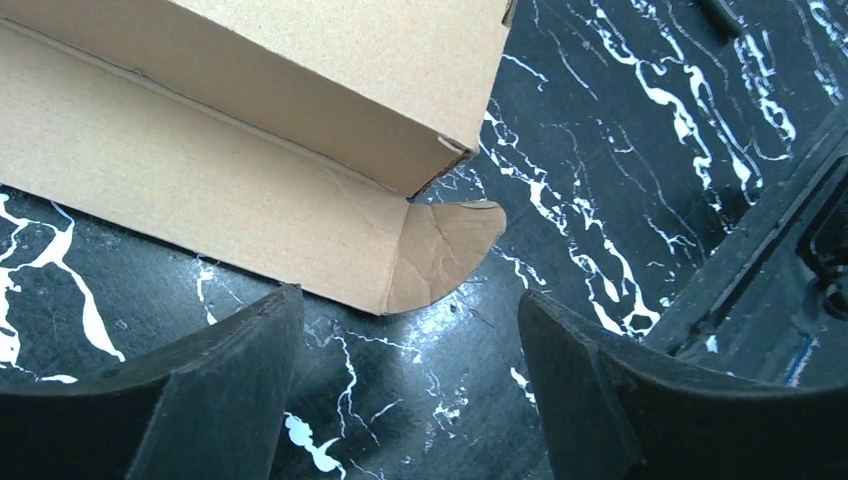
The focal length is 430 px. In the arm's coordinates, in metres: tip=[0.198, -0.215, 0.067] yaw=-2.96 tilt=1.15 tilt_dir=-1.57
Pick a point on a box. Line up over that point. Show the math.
Box: pixel (237, 124)
Spot straight below the gripper: (370, 308)
Error right in the image ≈ -0.063 m
Error up in the image ≈ 0.075 m
Image right, in the arm's axes = (cos(yaw), sin(yaw)) = (cos(-2.96), sin(-2.96)) = (-0.984, -0.181)
Image up, in the arm's axes = (-sin(yaw), cos(yaw)) = (0.181, -0.984)
Move = error right × image right + error up × image up = -0.063 × (-0.984, -0.181) + 0.075 × (0.181, -0.984) = (0.076, -0.062) m
Target = tip + move = (0.198, -0.215) + (0.076, -0.062) = (0.274, -0.277) m
Length of the move = √(0.076² + (-0.062)²) = 0.098 m
Lined up before moving (within 0.02 m)? 0.098 ≥ 0.02, so no
